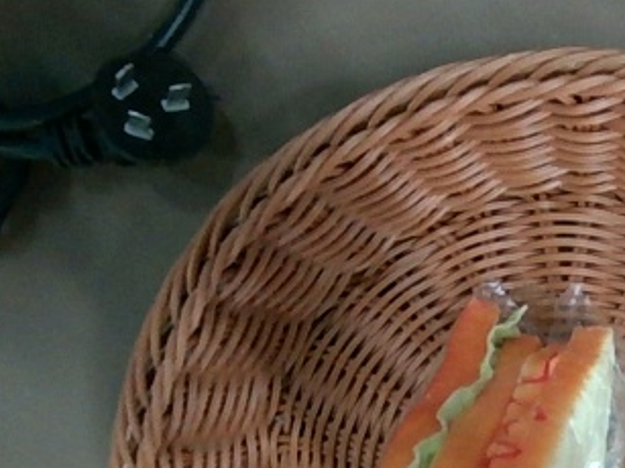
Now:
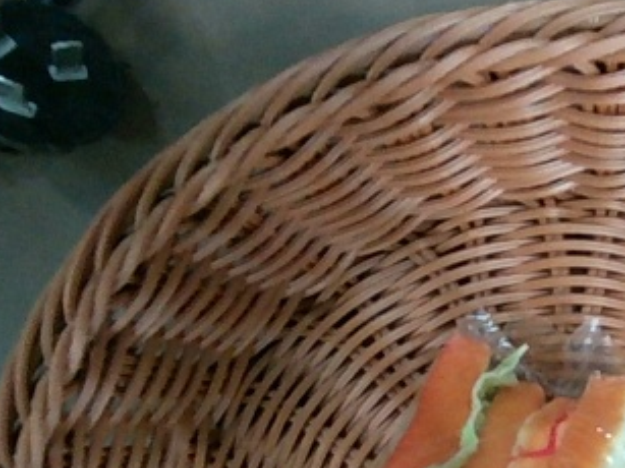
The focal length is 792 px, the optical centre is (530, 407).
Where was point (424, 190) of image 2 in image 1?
[447, 189]
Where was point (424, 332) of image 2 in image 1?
[448, 298]
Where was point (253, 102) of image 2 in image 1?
[325, 128]
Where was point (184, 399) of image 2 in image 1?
[265, 353]
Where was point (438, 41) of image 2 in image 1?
[459, 82]
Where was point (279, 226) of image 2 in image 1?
[340, 219]
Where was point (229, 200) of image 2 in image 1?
[306, 200]
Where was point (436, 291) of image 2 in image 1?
[456, 267]
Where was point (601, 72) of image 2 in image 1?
[578, 102]
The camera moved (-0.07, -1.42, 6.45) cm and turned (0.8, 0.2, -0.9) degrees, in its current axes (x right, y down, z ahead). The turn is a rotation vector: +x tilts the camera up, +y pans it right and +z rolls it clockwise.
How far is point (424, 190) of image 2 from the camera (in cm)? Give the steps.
Match in image 1: (447, 189)
Lens distortion: small
With the camera's turn undone = (447, 189) rotated by (-0.8, -0.2, 0.9) degrees = (448, 199)
Parallax in x = 448 - 424 = 24 px
Pixels from centre = 448 - 530 = -82 px
Depth = (focal length * move right - pixels from centre * move ahead) / parallax = (792 * (-0.07) - (-82) * 6.45) / 24 = (-55.44 - (-528.9)) / 24 = 473.46 / 24 = 19.7 cm
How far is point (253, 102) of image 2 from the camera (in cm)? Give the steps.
Match in image 1: (325, 128)
Lens distortion: small
With the camera's turn undone = (325, 128) rotated by (-0.8, -0.2, 0.9) degrees = (327, 137)
Parallax in x = 327 - 253 = 74 px
Pixels from centre = 327 - 530 = -203 px
Depth = (focal length * move right - pixels from centre * move ahead) / parallax = (792 * (-0.07) - (-203) * 6.45) / 74 = (-55.44 - (-1309.35)) / 74 = 1253.91 / 74 = 16.9 cm
